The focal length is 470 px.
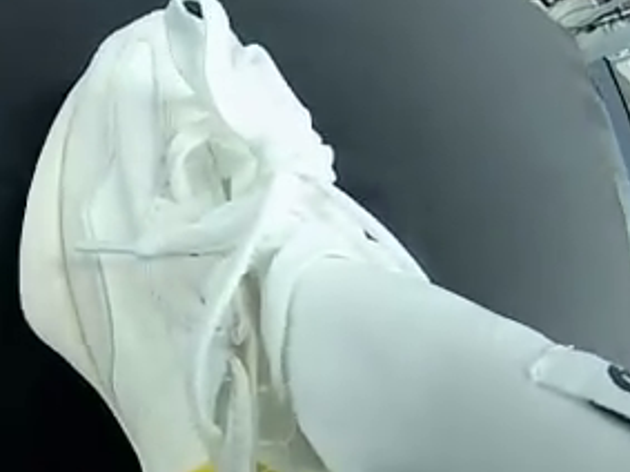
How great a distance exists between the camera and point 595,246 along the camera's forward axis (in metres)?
0.47

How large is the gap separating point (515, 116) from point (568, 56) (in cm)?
36.4

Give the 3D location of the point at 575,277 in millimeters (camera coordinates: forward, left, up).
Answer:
(417, -262, -33)

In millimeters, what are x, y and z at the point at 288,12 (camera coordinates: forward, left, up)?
(283, 12, 146)

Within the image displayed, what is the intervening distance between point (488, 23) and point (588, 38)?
1.60 meters

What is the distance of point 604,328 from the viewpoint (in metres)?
0.44

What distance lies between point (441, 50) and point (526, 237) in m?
0.17

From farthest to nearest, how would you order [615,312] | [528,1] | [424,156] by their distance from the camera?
[528,1] > [615,312] > [424,156]

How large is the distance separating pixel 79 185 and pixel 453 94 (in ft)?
1.04

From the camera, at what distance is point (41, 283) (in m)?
0.13

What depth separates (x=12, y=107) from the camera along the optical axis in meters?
0.17

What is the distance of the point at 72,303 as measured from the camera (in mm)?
127

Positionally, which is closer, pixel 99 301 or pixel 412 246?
pixel 99 301

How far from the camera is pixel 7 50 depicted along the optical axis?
17.3cm

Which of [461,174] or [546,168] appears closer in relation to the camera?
[461,174]

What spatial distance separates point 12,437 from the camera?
0.14 meters

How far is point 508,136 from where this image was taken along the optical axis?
15.89 inches

